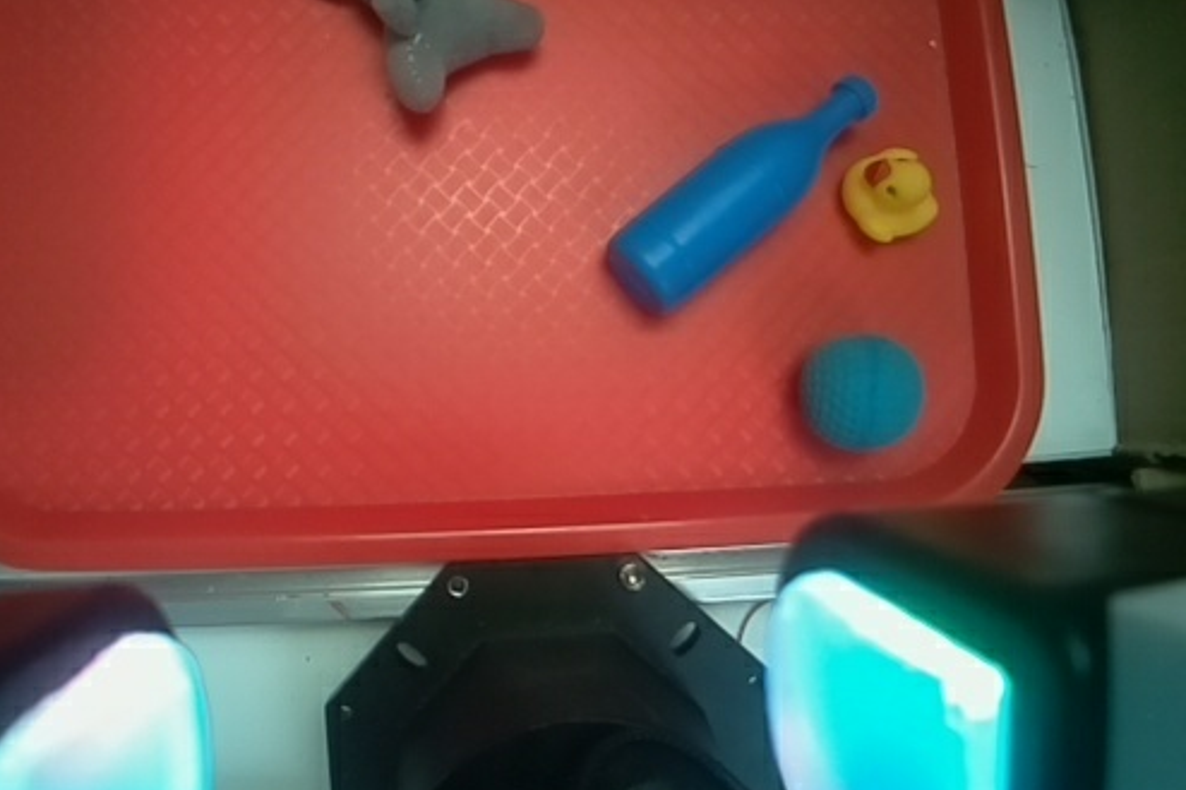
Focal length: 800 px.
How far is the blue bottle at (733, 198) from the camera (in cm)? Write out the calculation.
Actual size ≈ 11.9 cm
Edge pixels: (625, 289), (871, 85)
Size in the image = sqrt((871 - 625)^2 + (289 - 85)^2) = 320 px
Distance from the camera = focal length * actual size / size in the image = 800 * 11.9 / 320 = 29.8 cm
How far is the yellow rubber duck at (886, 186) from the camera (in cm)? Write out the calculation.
Actual size ≈ 3.1 cm
Edge pixels: (874, 154), (904, 235)
Size in the image = sqrt((904 - 874)^2 + (235 - 154)^2) = 86 px
Distance from the camera = focal length * actual size / size in the image = 800 * 3.1 / 86 = 28.8 cm
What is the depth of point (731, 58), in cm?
29.6
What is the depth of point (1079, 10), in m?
0.300
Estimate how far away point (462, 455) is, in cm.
28.8
